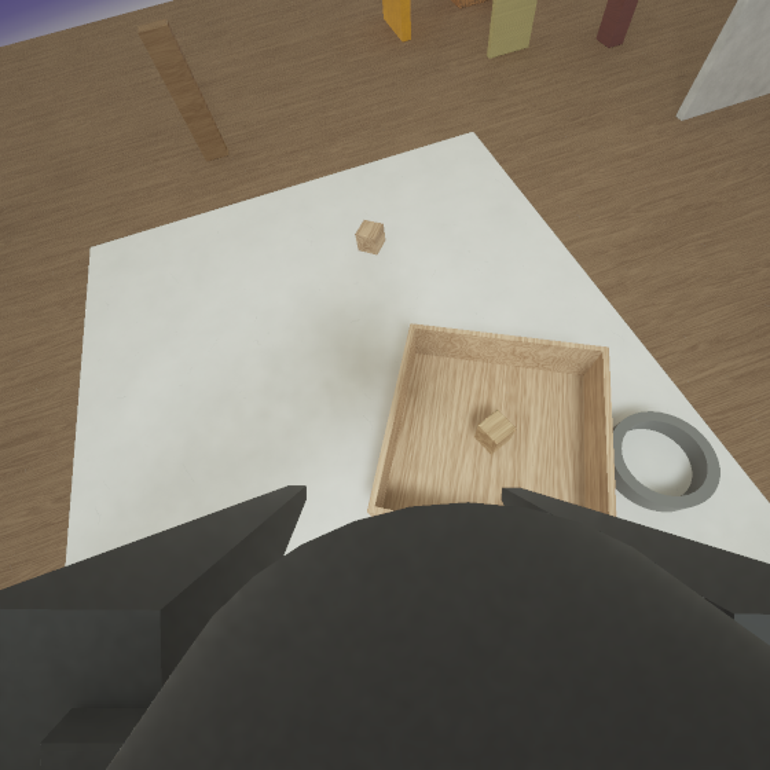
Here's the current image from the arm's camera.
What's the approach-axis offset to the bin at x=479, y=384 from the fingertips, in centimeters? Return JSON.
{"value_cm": 29.1}
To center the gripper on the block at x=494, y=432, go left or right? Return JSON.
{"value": "right"}
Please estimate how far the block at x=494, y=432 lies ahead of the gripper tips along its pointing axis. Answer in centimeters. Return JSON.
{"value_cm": 21.9}
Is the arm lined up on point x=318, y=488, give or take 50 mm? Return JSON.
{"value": false}
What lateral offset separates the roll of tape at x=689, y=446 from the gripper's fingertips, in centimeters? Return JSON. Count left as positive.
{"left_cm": -30.4}
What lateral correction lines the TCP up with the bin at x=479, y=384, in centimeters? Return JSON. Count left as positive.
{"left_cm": -10.6}
